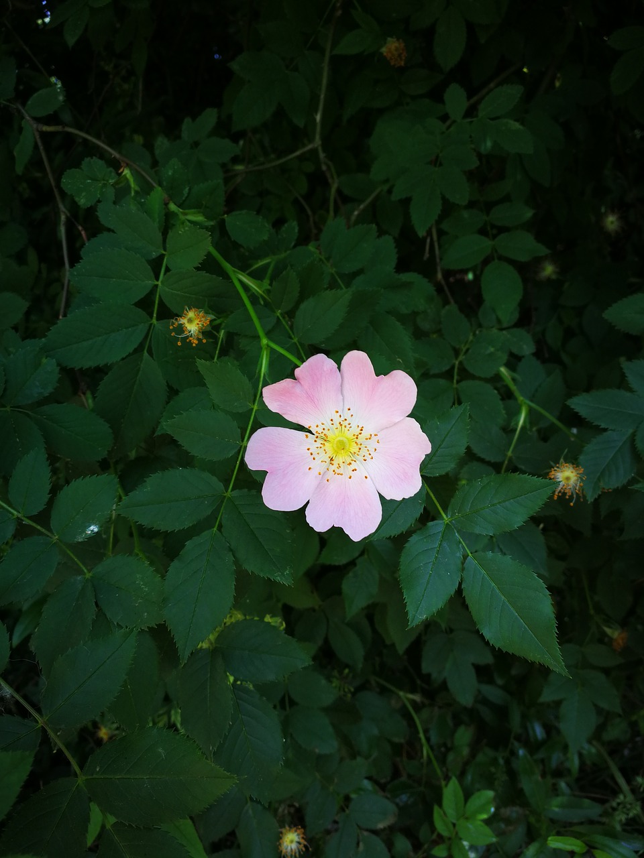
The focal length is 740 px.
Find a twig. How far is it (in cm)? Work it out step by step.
Position in the image: (438, 263)
Opposite edges: (432, 224), (450, 303)
Size in pixels = √((450 − 432)² + (303 − 224)²) = 81 px
True size ≈ 3.4 cm
Distance = focal length × true size / size in pixels = 740 × 3.4 / 81 = 31.1 cm
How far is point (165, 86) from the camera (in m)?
0.380
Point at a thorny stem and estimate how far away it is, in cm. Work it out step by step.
Position in the image: (60, 205)
Opposite edges: (21, 106), (64, 315)
Size in pixels = √((64 − 21)² + (315 − 106)²) = 213 px
True size ≈ 7.7 cm
Distance = focal length × true size / size in pixels = 740 × 7.7 / 213 = 26.8 cm
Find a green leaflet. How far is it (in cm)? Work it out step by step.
Position in the image: (157, 777)
Opposite edges: (83, 772), (233, 781)
Size in pixels = √((233 − 83)² + (781 − 772)²) = 150 px
True size ≈ 3.4 cm
Distance = focal length × true size / size in pixels = 740 × 3.4 / 150 = 16.8 cm
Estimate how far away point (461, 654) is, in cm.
30.6
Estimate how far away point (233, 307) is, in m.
0.213
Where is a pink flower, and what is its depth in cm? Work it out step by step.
Position in the image: (340, 443)
Opposite edges: (307, 520), (373, 367)
Size in pixels = √((373 − 307)² + (520 − 367)²) = 167 px
True size ≈ 4.4 cm
Distance = focal length × true size / size in pixels = 740 × 4.4 / 167 = 19.5 cm
